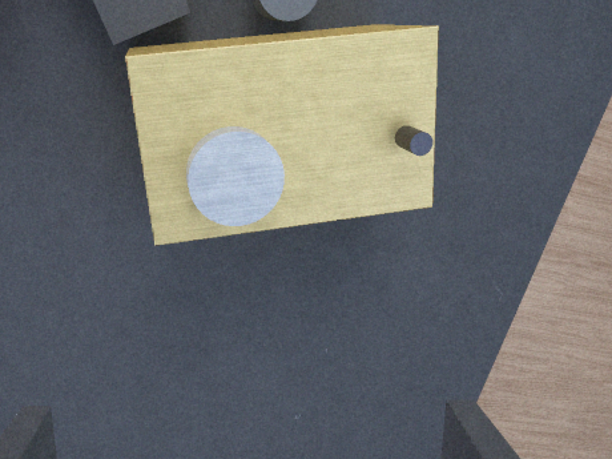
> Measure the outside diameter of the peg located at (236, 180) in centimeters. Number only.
3.6
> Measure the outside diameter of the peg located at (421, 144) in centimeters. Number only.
0.9
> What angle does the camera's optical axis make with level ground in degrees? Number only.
65
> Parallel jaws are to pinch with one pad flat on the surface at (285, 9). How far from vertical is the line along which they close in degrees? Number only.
0
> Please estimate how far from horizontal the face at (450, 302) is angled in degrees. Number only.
0
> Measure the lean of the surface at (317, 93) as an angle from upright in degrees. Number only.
90
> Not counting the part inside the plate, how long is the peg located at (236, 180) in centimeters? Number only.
1.1
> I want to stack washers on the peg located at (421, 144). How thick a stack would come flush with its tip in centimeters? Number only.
1.5
